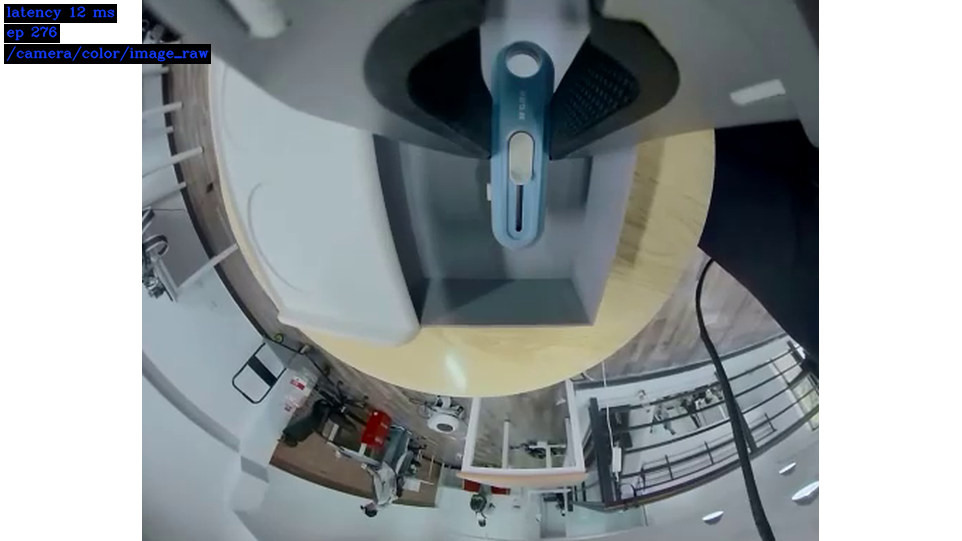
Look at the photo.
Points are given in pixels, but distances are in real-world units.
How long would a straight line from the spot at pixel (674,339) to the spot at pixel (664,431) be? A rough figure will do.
roughly 857mm
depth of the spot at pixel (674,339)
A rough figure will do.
It's 1140mm away.
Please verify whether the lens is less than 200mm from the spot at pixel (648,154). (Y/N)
Y
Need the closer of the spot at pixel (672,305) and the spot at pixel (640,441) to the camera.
The spot at pixel (672,305) is in front.
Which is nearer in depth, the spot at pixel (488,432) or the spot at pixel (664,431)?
The spot at pixel (664,431) is closer to the camera.
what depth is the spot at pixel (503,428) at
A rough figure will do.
Roughly 2288mm.
